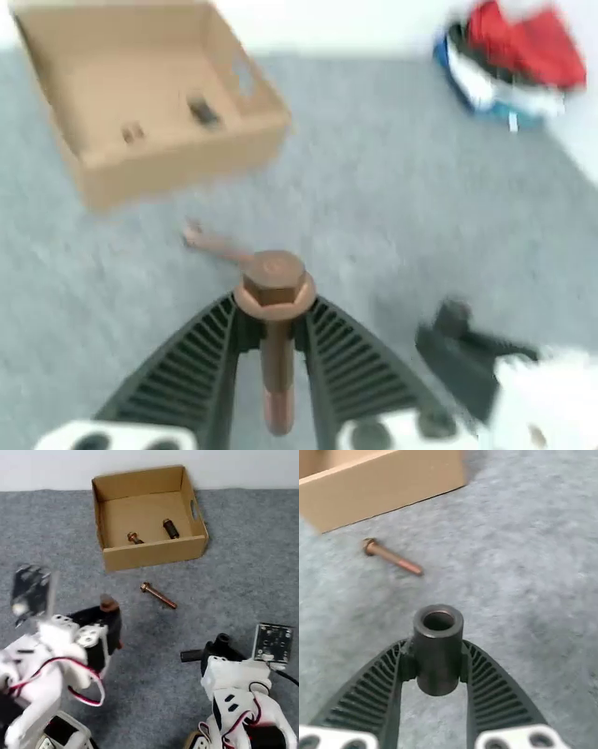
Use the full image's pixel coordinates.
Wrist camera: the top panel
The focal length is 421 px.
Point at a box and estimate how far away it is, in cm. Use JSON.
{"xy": [179, 141], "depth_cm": 33.9}
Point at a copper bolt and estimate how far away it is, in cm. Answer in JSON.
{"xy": [272, 286], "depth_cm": 11.0}
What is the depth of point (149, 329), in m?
0.32
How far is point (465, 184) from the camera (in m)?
0.54
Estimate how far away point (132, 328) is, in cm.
31.9
